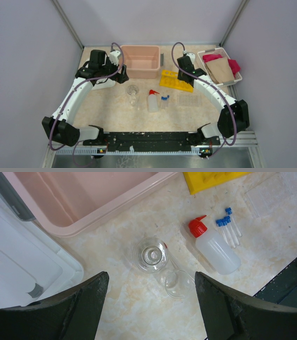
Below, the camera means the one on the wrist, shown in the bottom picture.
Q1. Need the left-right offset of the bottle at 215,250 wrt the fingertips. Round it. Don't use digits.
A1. Right: fourteen centimetres.

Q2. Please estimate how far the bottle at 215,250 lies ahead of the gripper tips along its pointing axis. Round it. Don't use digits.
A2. Fifteen centimetres.

